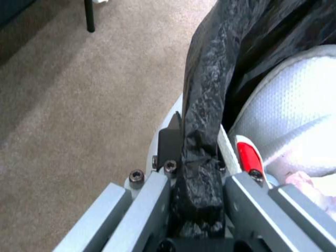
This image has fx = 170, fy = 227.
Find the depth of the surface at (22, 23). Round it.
52 centimeters
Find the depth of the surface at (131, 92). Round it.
53 centimeters
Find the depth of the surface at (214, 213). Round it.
8 centimeters
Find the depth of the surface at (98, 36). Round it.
58 centimeters
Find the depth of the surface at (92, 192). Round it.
40 centimeters
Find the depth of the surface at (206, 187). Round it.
8 centimeters
